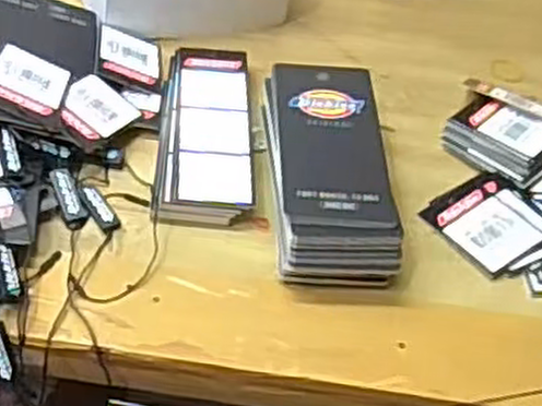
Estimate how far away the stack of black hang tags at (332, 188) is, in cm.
40.2
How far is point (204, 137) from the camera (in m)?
0.423
